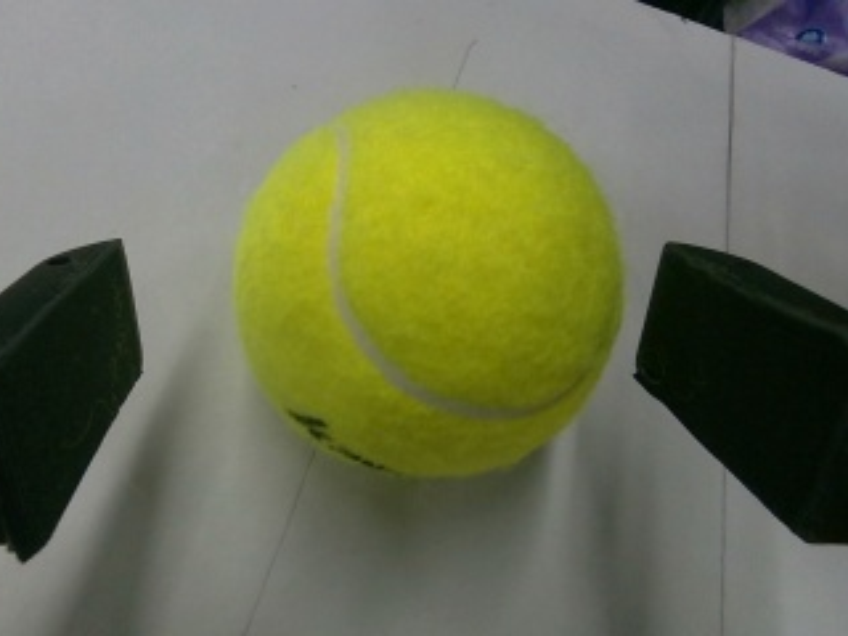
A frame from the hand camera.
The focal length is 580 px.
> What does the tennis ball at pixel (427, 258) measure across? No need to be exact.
Maybe 6 centimeters.
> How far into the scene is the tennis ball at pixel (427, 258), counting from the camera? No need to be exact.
Approximately 7 centimeters.
